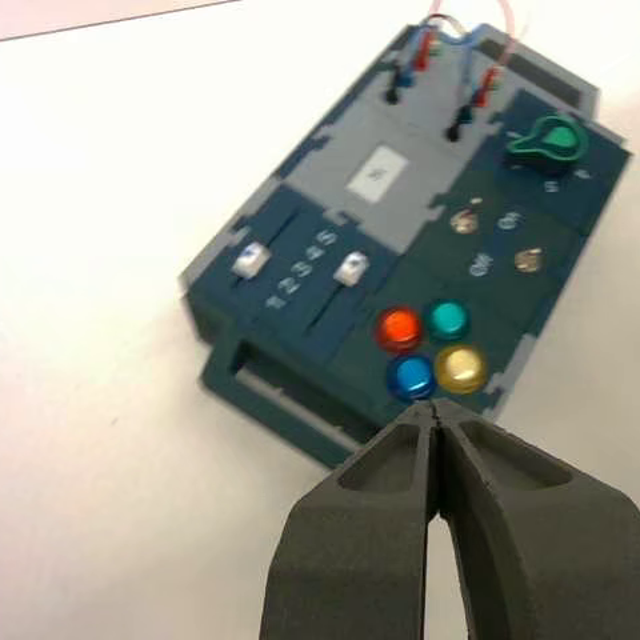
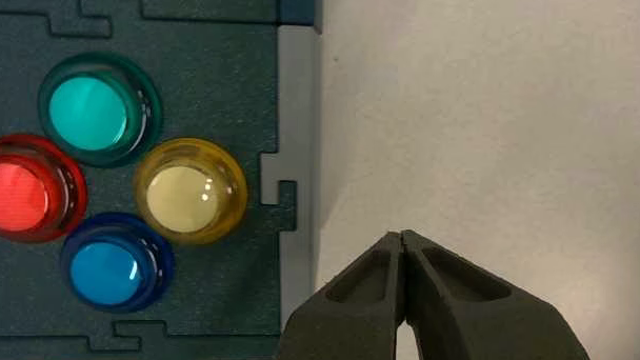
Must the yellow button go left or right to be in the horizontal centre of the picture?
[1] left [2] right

[2]

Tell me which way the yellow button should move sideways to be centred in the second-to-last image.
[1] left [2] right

[1]

